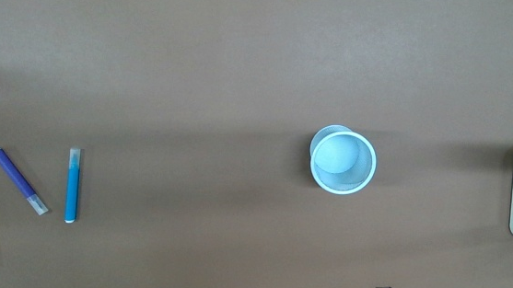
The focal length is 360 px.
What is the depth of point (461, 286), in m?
0.638
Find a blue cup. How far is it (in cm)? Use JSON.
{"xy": [343, 159], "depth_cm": 58.6}
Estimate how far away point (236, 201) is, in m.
0.610
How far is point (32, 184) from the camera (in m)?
0.609
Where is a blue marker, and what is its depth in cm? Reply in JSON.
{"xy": [71, 185], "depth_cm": 59.6}
